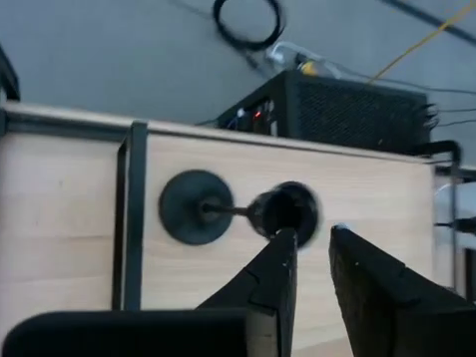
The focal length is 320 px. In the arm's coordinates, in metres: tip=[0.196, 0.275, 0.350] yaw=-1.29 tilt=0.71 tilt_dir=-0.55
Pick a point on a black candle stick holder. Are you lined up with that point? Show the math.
Black candle stick holder: pixel (197, 208)
Where the gripper would land if lowered vertically: (170, 225)
Error right in the picture: about 0.021 m
Error up in the picture: about 0.014 m
Picture right, in the arm's axes = (cos(yaw), sin(yaw)) = (cos(-1.29), sin(-1.29)) = (0.277, -0.961)
Picture up, in the arm's axes = (-sin(yaw), cos(yaw)) = (0.961, 0.277)
Move = error right * picture right + error up * picture up = 0.021 * (0.277, -0.961) + 0.014 * (0.961, 0.277) = (0.019, -0.016) m
Goal = tip + move = (0.196, 0.275) + (0.019, -0.016) = (0.215, 0.259) m
Length of the move = sqrt(0.019^2 + (-0.016)^2) = 0.025 m
Lined up (within 0.02 m)? 0.025 >= 0.02, so no
